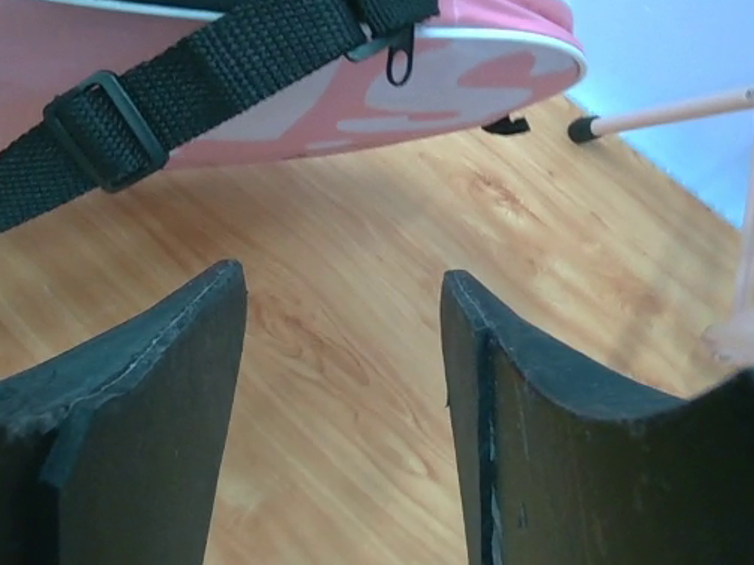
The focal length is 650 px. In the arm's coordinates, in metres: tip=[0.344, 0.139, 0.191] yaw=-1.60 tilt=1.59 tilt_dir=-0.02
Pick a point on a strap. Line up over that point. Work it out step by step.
Strap: pixel (105, 137)
Where the gripper would land: (214, 495)
Gap right in the image ~ -0.059 m
Gap up in the image ~ 0.021 m
Image right, in the arm's axes = (cos(yaw), sin(yaw)) = (cos(-1.60), sin(-1.60)) = (-0.029, -1.000)
Image up, in the arm's axes = (-sin(yaw), cos(yaw)) = (1.000, -0.029)
Move = gap right * image right + gap up * image up = -0.059 * (-0.029, -1.000) + 0.021 * (1.000, -0.029) = (0.023, 0.058) m
Goal = tip + move = (0.344, 0.139) + (0.023, 0.058) = (0.367, 0.197) m
Distance to move = sqrt(0.023**2 + 0.058**2) = 0.062 m
Lined up already (within 0.02 m)? 0.062 >= 0.02, so no
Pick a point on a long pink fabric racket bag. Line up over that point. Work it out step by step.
Long pink fabric racket bag: pixel (44, 24)
Where the gripper would land: (214, 495)
Gap right in the image ~ -0.078 m
Gap up in the image ~ 0.045 m
Image right, in the arm's axes = (cos(yaw), sin(yaw)) = (cos(-1.60), sin(-1.60)) = (-0.029, -1.000)
Image up, in the arm's axes = (-sin(yaw), cos(yaw)) = (1.000, -0.029)
Move = gap right * image right + gap up * image up = -0.078 * (-0.029, -1.000) + 0.045 * (1.000, -0.029) = (0.047, 0.077) m
Goal = tip + move = (0.344, 0.139) + (0.047, 0.077) = (0.391, 0.216) m
Distance to move = sqrt(0.047**2 + 0.077**2) = 0.090 m
Lined up already (within 0.02 m)? 0.090 >= 0.02, so no
